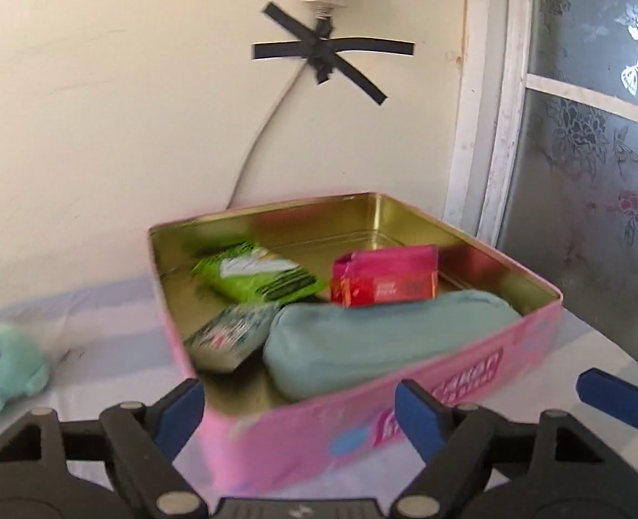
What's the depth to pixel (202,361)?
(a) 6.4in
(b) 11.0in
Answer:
b
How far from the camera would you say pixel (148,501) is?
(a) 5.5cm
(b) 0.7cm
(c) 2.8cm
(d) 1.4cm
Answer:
a
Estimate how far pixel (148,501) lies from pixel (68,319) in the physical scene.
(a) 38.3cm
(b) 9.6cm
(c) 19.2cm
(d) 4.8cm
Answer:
a
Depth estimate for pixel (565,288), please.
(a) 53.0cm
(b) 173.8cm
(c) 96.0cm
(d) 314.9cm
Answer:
a
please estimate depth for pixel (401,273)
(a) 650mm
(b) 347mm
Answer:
b
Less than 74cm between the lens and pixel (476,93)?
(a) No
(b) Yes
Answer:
b
